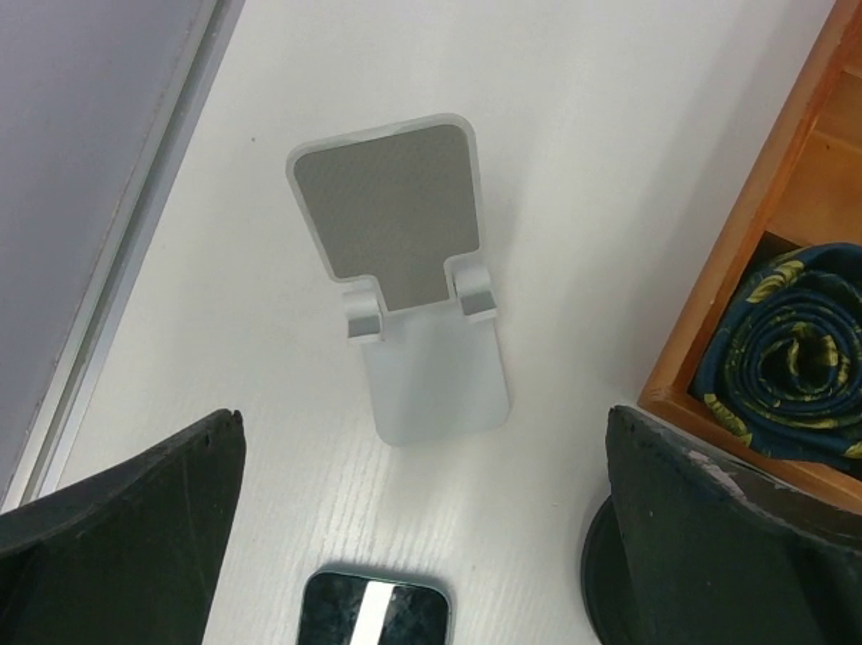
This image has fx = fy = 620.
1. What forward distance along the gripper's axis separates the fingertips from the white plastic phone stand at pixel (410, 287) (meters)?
0.107 meters
